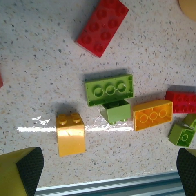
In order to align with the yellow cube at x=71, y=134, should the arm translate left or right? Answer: Left.
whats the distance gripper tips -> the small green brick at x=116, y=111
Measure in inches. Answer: 4.1 inches.
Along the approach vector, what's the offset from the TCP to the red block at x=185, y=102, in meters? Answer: 0.149 meters.
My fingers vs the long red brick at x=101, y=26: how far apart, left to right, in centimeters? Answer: Left 1.0 centimeters.
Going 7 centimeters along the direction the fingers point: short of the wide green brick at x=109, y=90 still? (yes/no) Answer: Yes.
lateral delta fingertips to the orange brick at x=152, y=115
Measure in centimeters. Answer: Right 6.2 centimeters.
